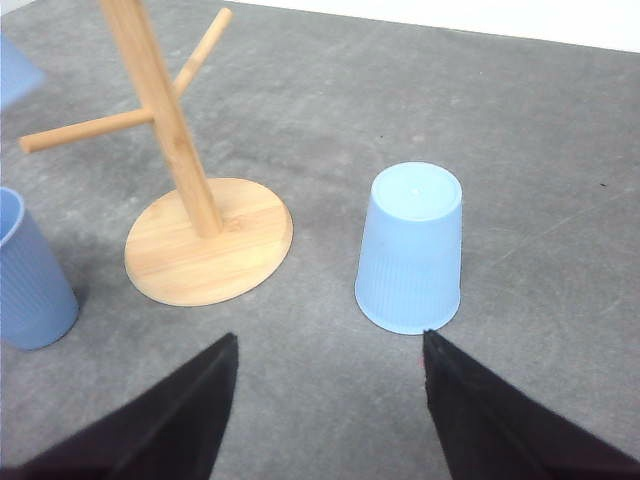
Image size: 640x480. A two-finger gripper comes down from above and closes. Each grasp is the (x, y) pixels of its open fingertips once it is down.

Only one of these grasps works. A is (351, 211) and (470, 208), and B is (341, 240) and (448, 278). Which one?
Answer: A

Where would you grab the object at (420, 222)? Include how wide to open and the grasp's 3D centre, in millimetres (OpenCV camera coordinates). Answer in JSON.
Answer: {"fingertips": [[350, 226], [476, 240]], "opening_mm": 83, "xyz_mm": [55, -4, 301]}

